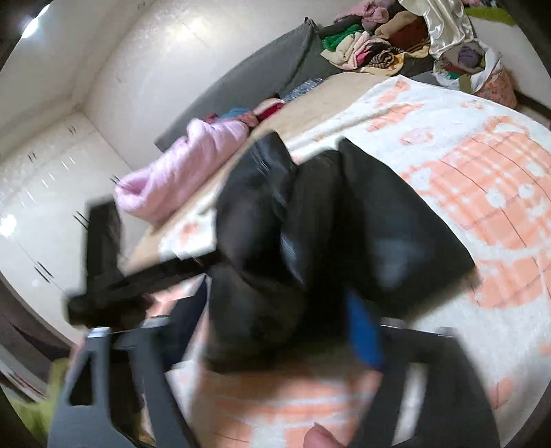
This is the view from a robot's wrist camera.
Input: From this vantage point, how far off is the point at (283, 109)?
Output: approximately 54.3 in
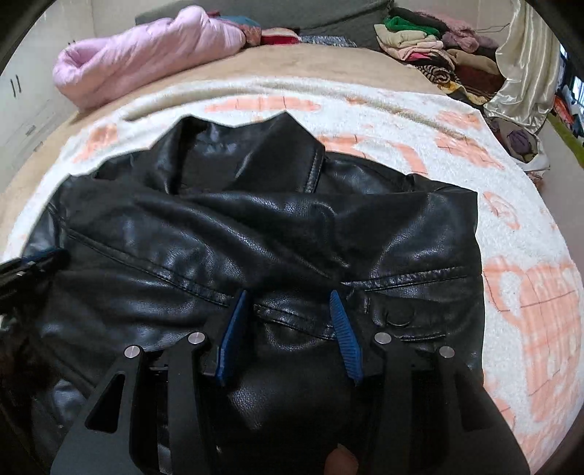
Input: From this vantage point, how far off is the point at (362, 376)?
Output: approximately 2.2 in
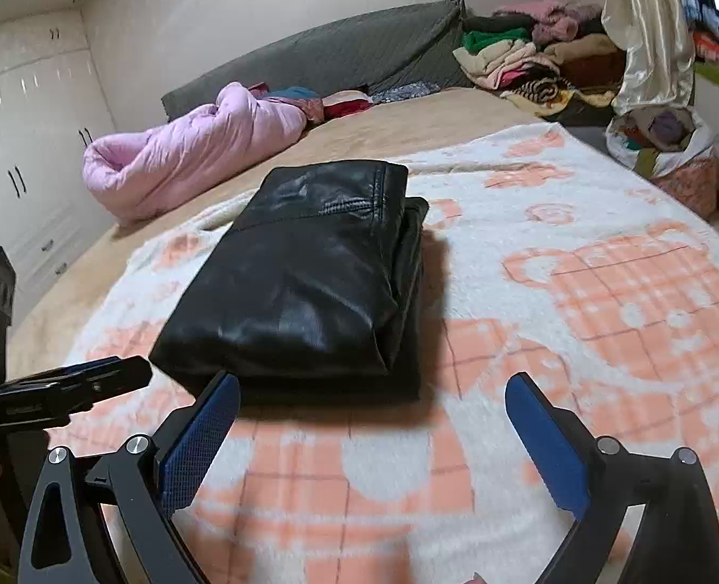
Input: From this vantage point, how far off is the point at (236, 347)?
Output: approximately 8.2 in
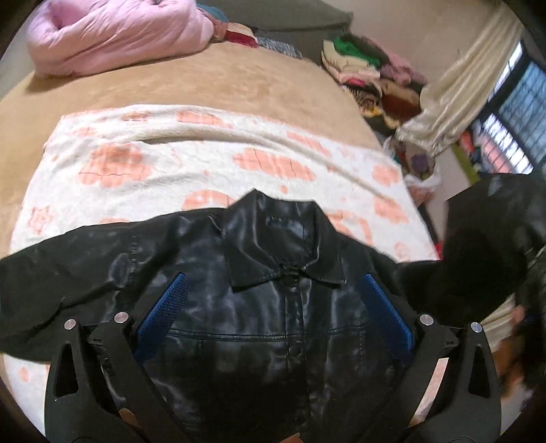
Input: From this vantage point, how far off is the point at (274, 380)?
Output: approximately 8.1 in
